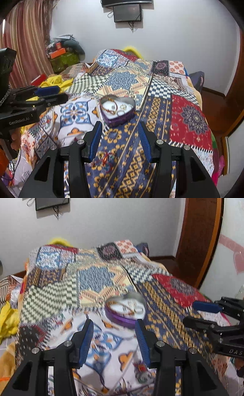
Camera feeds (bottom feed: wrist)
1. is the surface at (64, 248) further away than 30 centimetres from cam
Yes.
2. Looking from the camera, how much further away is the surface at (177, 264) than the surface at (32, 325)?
175.8 centimetres.
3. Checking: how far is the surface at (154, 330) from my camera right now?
23.5 centimetres.
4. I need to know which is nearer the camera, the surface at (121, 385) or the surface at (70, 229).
The surface at (121, 385).
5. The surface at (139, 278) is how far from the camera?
39.6 centimetres.
